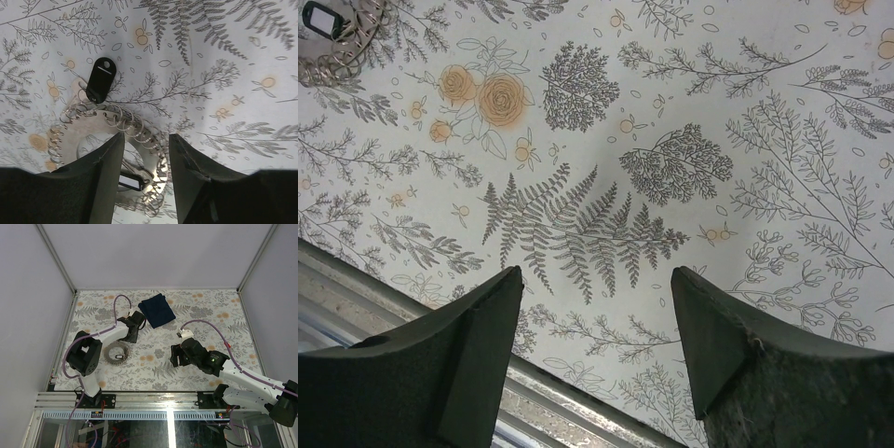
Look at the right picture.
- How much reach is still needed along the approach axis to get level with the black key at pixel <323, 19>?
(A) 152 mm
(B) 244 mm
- (B) 244 mm
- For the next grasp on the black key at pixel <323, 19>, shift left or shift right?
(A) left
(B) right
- (A) left
